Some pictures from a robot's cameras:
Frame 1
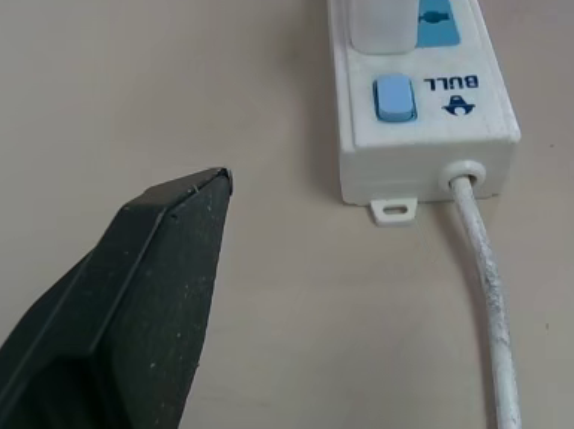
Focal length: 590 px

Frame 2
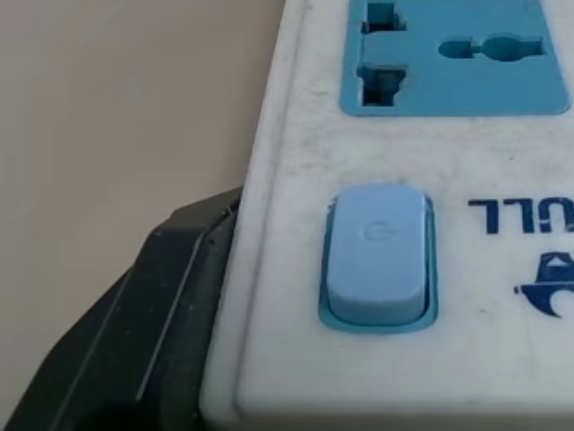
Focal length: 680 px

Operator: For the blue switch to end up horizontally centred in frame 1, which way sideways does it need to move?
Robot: left
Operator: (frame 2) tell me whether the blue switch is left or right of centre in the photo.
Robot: right
